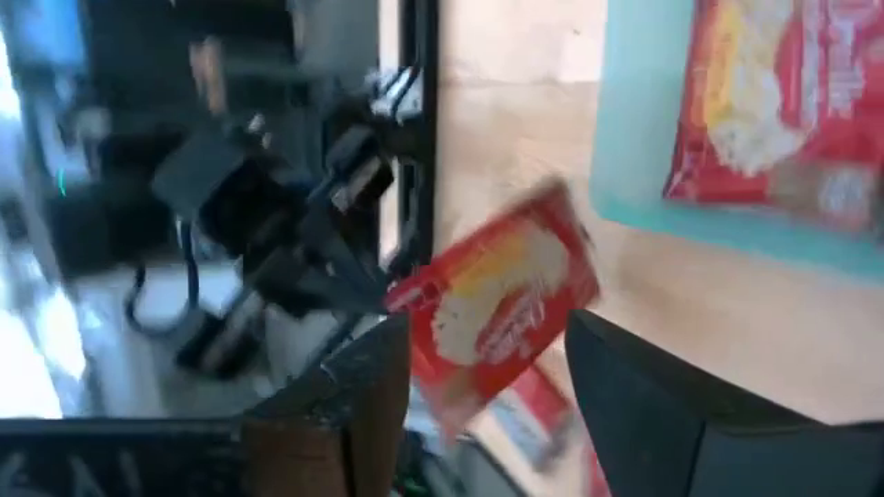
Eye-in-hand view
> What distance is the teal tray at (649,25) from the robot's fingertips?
About 27.9 cm.
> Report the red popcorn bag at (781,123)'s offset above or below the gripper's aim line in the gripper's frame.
Up: 3.8 cm.
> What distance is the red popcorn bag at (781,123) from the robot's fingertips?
About 21.3 cm.
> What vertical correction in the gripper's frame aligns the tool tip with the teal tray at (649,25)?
Up: 9.3 cm.
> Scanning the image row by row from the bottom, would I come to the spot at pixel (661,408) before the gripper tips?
Yes.
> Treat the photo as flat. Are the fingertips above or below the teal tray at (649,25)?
Below.
